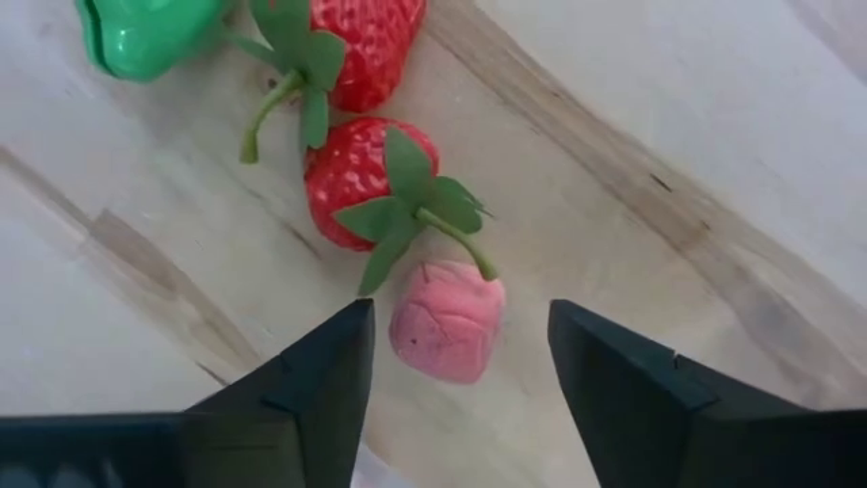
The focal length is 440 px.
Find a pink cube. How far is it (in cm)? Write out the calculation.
Pixel: (443, 330)
Opposite edges: (429, 373), (465, 264)
Size in pixels = sqrt((465 - 429)^2 + (373 - 264)^2) = 115 px
Real size ≈ 2.8 cm
Depth = focal length * real size / size in pixels = 440 * 2.8 / 115 = 10.7 cm
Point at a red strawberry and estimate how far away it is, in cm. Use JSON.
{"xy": [344, 178], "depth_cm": 9.4}
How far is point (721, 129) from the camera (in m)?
0.11
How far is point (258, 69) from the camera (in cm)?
11.8
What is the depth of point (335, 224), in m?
0.10
